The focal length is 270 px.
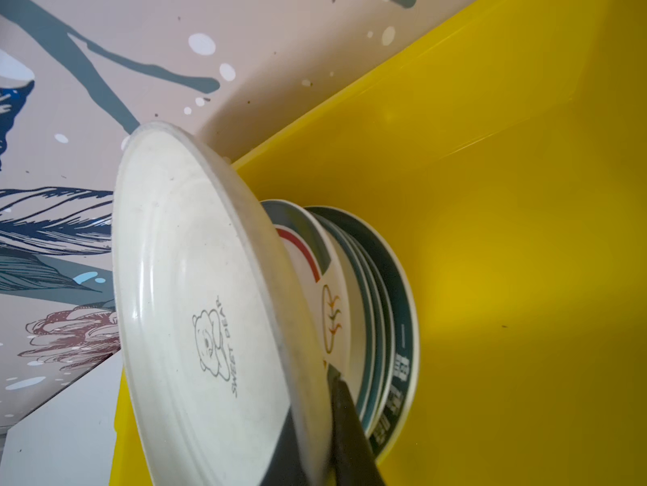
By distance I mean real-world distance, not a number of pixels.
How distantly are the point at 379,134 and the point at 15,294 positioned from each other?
409 millimetres

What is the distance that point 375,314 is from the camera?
0.515 feet

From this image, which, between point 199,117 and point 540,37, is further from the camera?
point 199,117

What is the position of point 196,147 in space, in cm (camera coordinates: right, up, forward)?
(-4.0, 2.8, 8.5)

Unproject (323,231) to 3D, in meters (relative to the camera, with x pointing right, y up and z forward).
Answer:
(0.000, 0.006, 0.162)

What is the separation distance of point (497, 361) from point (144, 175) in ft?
0.742

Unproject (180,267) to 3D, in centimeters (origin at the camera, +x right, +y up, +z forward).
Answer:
(-8.4, -1.3, 16.0)

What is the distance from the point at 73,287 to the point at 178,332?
24.3 centimetres

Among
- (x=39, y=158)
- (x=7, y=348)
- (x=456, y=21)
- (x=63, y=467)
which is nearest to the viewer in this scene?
(x=456, y=21)

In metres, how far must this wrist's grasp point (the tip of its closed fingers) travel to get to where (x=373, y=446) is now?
0.101

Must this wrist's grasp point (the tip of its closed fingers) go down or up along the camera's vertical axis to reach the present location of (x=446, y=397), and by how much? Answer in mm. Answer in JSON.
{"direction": "down", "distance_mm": 43}

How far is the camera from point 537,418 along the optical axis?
153 mm

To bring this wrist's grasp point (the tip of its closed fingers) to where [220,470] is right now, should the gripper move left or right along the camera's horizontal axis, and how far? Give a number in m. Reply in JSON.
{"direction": "left", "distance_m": 0.057}

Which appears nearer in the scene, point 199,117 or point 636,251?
point 636,251

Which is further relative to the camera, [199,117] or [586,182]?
[199,117]

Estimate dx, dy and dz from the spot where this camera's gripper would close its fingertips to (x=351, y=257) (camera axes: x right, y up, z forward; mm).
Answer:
(19, 41, 75)

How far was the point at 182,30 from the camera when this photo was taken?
0.523 ft

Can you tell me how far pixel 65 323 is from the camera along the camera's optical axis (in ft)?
1.198

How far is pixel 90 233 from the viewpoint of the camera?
261 millimetres

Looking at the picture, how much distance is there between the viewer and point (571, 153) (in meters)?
0.175

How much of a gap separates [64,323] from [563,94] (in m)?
0.571

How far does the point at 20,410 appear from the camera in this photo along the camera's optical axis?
549 mm

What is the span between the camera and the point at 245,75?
18.8 cm

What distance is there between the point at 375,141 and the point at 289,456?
0.584 ft

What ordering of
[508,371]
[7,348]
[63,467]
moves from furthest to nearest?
[63,467], [7,348], [508,371]

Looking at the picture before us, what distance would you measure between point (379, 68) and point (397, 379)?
0.574ft

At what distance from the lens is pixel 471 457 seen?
16.3 cm
